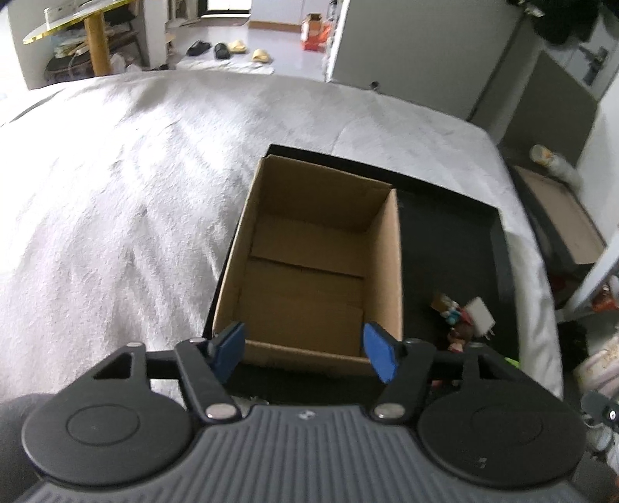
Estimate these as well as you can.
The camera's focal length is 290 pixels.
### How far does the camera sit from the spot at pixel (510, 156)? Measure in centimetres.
68.5 centimetres

